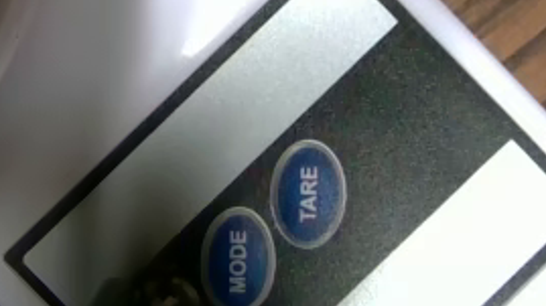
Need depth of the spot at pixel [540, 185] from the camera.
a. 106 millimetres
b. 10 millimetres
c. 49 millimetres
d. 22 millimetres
a. 106 millimetres
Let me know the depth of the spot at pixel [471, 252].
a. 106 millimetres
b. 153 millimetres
a. 106 millimetres
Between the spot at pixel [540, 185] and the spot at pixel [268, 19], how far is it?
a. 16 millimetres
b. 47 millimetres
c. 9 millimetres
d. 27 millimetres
b. 47 millimetres
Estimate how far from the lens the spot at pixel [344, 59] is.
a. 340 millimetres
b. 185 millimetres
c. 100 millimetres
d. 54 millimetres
c. 100 millimetres
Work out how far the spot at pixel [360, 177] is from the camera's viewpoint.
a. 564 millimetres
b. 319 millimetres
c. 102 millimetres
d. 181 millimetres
c. 102 millimetres
